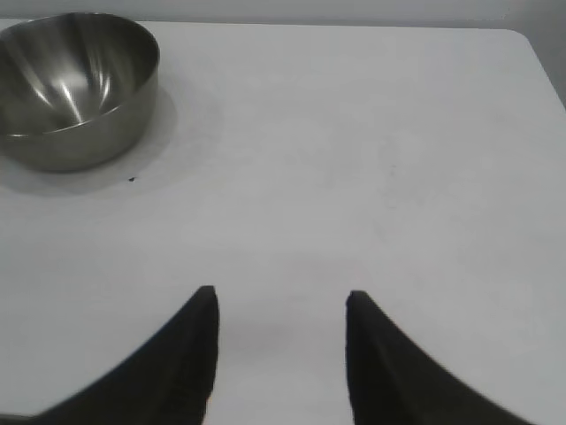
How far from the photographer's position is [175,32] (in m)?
0.662

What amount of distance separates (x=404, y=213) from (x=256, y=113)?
8.43 inches

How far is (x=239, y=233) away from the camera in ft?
1.370

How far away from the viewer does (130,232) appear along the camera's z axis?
0.423 metres

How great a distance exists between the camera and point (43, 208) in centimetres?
44.6

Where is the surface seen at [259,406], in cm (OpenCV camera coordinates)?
(-1.8, 14.2, 31.8)

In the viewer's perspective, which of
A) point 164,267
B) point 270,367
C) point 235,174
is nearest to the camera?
point 270,367

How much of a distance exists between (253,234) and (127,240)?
11.5 centimetres

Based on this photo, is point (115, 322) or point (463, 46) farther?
point (463, 46)

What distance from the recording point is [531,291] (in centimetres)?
36.9

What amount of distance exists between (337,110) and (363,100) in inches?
1.43

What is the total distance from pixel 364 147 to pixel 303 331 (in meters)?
0.221

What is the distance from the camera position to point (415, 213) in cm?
42.6

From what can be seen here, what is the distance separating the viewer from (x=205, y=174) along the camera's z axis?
0.469m

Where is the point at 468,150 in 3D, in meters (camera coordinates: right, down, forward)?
(0.191, -0.054, 0.478)

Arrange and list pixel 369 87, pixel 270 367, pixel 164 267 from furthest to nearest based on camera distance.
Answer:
pixel 369 87 → pixel 164 267 → pixel 270 367

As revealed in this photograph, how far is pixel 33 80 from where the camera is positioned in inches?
20.66

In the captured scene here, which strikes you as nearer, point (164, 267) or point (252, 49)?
point (164, 267)

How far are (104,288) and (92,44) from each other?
30.8 cm

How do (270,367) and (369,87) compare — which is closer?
(270,367)

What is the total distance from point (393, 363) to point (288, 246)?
0.322 m

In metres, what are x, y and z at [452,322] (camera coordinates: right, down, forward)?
(0.129, 0.093, 0.353)

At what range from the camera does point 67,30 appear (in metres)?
0.528
